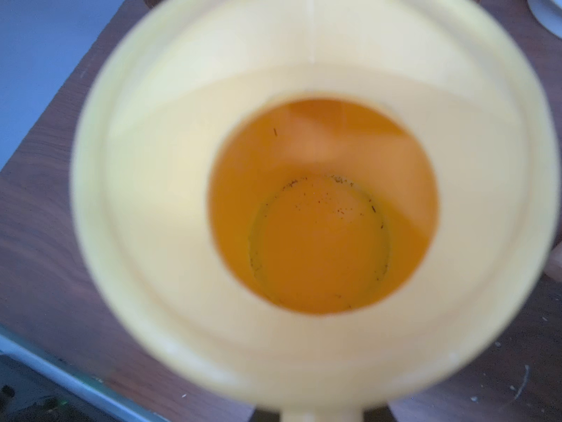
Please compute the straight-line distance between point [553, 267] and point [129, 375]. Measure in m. 0.378 meters
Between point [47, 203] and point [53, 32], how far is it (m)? 0.278 meters
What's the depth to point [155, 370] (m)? 0.234 meters
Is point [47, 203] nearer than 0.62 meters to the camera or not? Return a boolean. true
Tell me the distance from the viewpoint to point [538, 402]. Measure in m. 0.148 meters
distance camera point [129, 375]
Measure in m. 0.239 meters
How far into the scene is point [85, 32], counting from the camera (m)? 0.432 meters
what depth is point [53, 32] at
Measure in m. 0.423 meters
